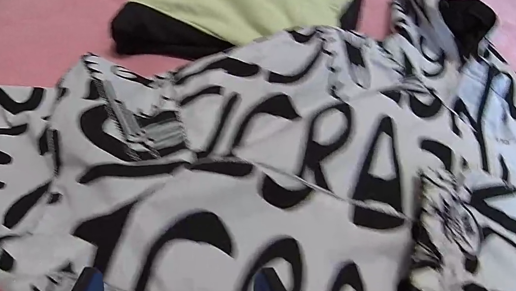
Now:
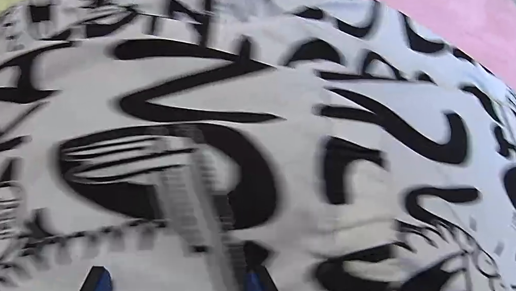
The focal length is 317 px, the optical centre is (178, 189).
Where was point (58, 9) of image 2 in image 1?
[367, 57]
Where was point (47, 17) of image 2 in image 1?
[362, 63]
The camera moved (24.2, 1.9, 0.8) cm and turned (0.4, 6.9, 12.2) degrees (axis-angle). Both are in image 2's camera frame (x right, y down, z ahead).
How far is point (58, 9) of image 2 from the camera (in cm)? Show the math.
Match in image 1: (367, 57)
Lens distortion: too large to triangulate
Estimated depth ~ 25.7 cm
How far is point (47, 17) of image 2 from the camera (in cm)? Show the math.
Match in image 1: (362, 63)
Lens distortion: too large to triangulate
Estimated depth ~ 25.3 cm
